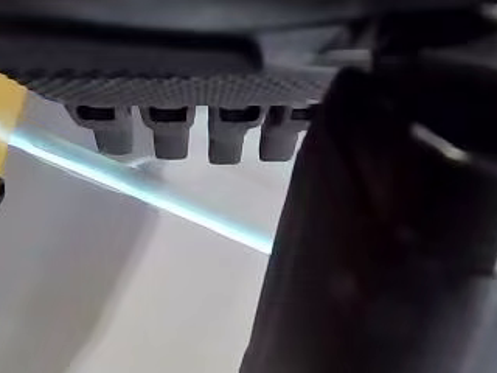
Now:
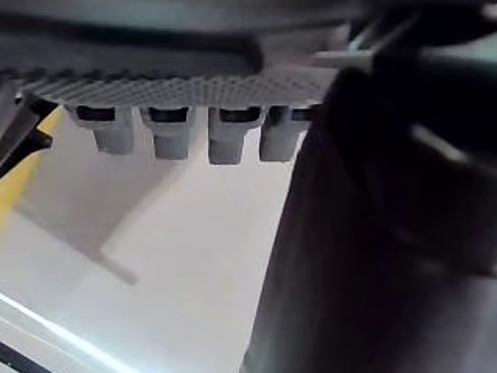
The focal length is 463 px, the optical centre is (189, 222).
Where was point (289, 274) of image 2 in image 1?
on the gripper
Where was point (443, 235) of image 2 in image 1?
on the gripper
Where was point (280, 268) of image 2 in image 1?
on the gripper
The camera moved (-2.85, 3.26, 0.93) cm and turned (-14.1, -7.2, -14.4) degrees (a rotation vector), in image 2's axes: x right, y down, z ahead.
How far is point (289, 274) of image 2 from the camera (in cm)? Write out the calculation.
In image 1: it moves with the camera, so can't triangulate
Depth by eye ≈ 5.8 cm
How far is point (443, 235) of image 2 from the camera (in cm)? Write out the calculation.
In image 1: it moves with the camera, so can't triangulate
Depth by eye ≈ 4.3 cm
